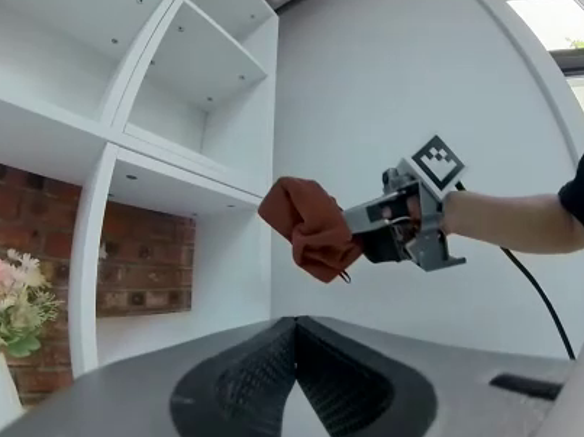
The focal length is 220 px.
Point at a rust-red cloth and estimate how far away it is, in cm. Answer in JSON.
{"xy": [307, 226], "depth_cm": 24.0}
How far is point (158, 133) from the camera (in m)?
0.480
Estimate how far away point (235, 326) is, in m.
0.399
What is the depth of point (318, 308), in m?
0.671
